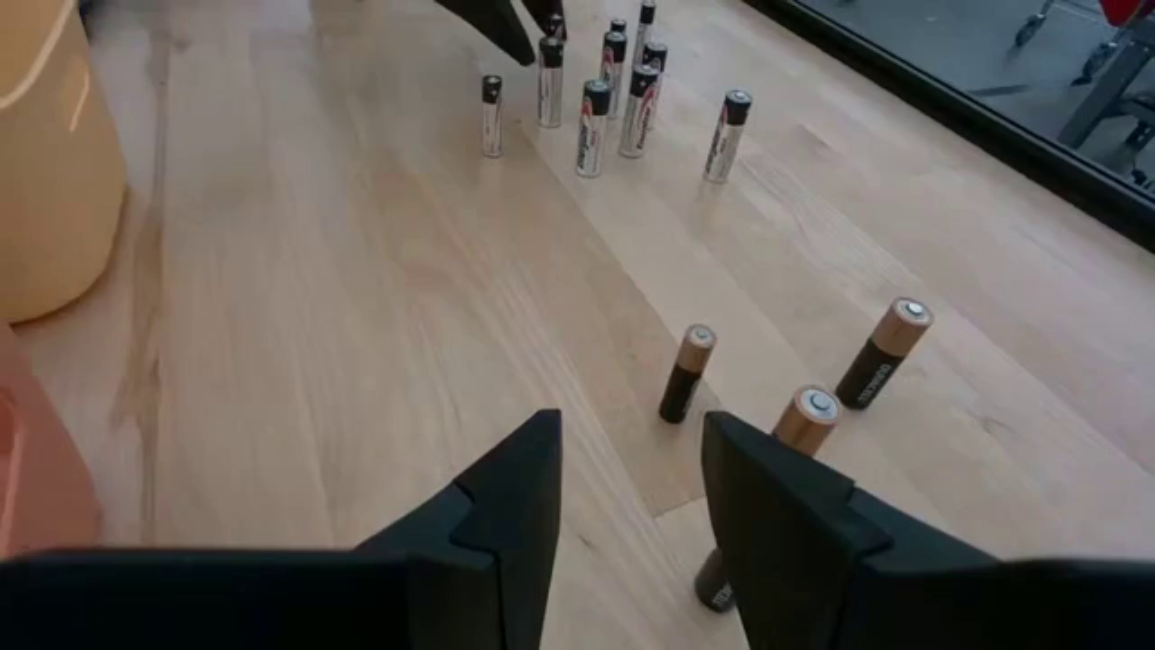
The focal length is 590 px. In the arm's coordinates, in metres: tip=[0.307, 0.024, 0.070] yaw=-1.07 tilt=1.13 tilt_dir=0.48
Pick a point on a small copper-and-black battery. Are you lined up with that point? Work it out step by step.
Small copper-and-black battery: pixel (908, 318)
Going straight down, the gripper lands at: (608, 592)
Error right in the image ≈ 0.097 m
Error up in the image ≈ 0.073 m
Image right, in the arm's axes = (cos(yaw), sin(yaw)) = (cos(-1.07), sin(-1.07)) = (0.480, -0.877)
Image up, in the arm's axes = (-sin(yaw), cos(yaw)) = (0.877, 0.480)
Move = error right × image right + error up × image up = 0.097 × (0.480, -0.877) + 0.073 × (0.877, 0.480) = (0.111, -0.050) m
New position = tip + move = (0.307, 0.024) + (0.111, -0.050) = (0.418, -0.026) m
Distance to move = √(0.111² + (-0.050)²) = 0.122 m
Lined up (within 0.02 m)? 0.122 ≥ 0.02, so no
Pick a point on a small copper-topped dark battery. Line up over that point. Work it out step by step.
Small copper-topped dark battery: pixel (699, 340)
Going straight down, the gripper lands at: (608, 592)
Error right in the image ≈ 0.027 m
Error up in the image ≈ 0.062 m
Image right, in the arm's axes = (cos(yaw), sin(yaw)) = (cos(-1.07), sin(-1.07)) = (0.480, -0.877)
Image up, in the arm's axes = (-sin(yaw), cos(yaw)) = (0.877, 0.480)
Move = error right × image right + error up × image up = 0.027 × (0.480, -0.877) + 0.062 × (0.877, 0.480) = (0.067, 0.006) m
New position = tip + move = (0.307, 0.024) + (0.067, 0.006) = (0.374, 0.030) m
Distance to move = √(0.067² + 0.006²) = 0.067 m
Lined up before moving (within 0.02 m)? 0.067 ≥ 0.02, so no
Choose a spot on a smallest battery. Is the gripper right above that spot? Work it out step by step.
Smallest battery: pixel (491, 82)
Going straight down, the gripper lands at: (608, 592)
Error right in the image ≈ -0.054 m
Error up in the image ≈ 0.226 m
Image right, in the arm's axes = (cos(yaw), sin(yaw)) = (cos(-1.07), sin(-1.07)) = (0.480, -0.877)
Image up, in the arm's axes = (-sin(yaw), cos(yaw)) = (0.877, 0.480)
Move = error right × image right + error up × image up = -0.054 × (0.480, -0.877) + 0.226 × (0.877, 0.480) = (0.172, 0.156) m
New position = tip + move = (0.307, 0.024) + (0.172, 0.156) = (0.479, 0.180) m
Distance to move = √(0.172² + 0.156²) = 0.232 m
Lined up (within 0.02 m)? 0.232 ≥ 0.02, so no
